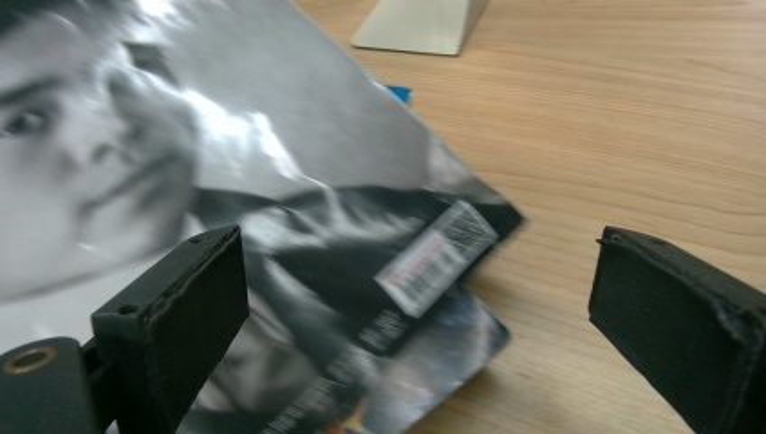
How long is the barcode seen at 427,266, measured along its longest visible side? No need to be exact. approximately 0.04 m
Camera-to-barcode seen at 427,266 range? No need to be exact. approximately 0.12 m
